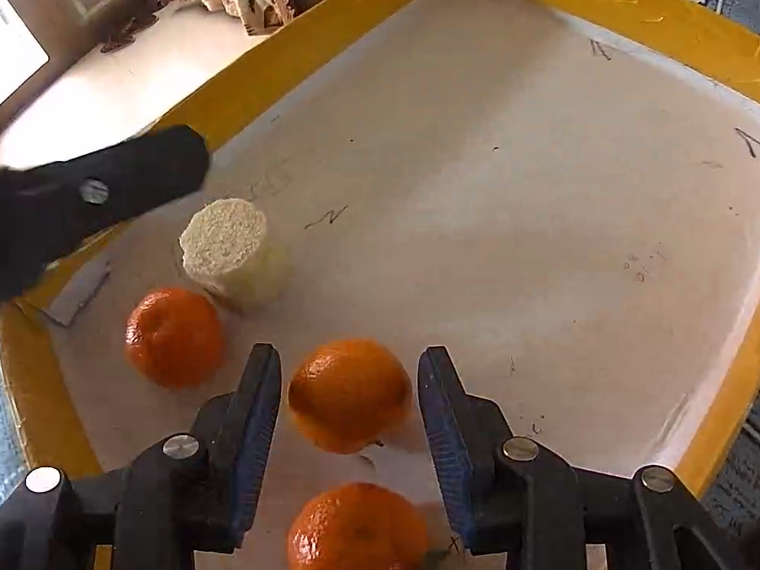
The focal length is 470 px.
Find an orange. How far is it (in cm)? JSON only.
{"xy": [349, 393], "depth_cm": 11.4}
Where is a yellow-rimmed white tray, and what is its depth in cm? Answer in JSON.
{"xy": [644, 14], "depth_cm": 18.1}
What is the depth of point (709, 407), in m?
0.104
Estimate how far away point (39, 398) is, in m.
0.146
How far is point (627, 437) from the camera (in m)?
0.115
